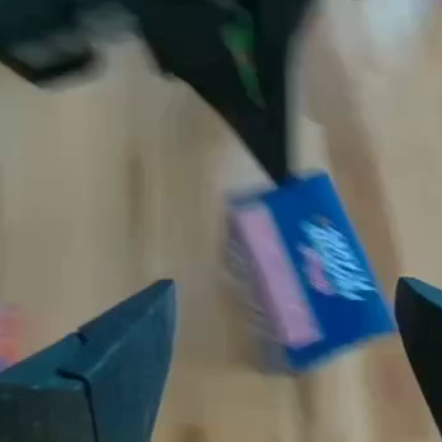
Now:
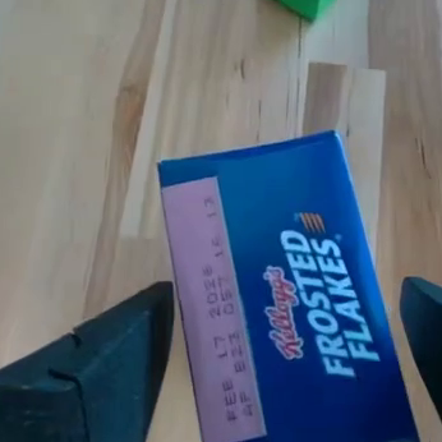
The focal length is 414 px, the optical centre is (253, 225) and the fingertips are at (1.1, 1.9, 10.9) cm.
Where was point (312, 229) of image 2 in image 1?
[327, 224]
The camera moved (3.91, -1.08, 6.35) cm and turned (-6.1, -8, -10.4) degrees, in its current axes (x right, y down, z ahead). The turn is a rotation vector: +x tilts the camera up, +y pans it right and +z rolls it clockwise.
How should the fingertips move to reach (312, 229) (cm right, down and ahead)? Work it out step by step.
In image 1: (327, 224)
Lens distortion: small
Without the rotation = (327, 224) rotated by (6.1, 8, 10.4) degrees = (392, 198)
Parallax in x = 392 − 312 = 80 px
Pixels from centre = 392 − 253 = 139 px
Depth = (focal length × move right − pixels from centre × move ahead) / parallax = (414 × 3.91 − 139 × 6.35) / 80 = (1618.74 − 882.65) / 80 = 736.09 / 80 = 9.2 cm
Right of the camera = (x − centre x) × depth / focal length = (312 − 253) × 9.2 / 414 = 1.3 cm
Down from the camera = (y − centre y) × depth / focal length = (229 − 225) × 9.2 / 414 = 0.1 cm
From the fingertips = (right, down, depth) − fingertips = (1.3, 0.1, 9.2) − (1.1, 1.9, 10.9) = (0.2, -1.8, -1.7) cm
Would the fingertips close on that exact spot? no
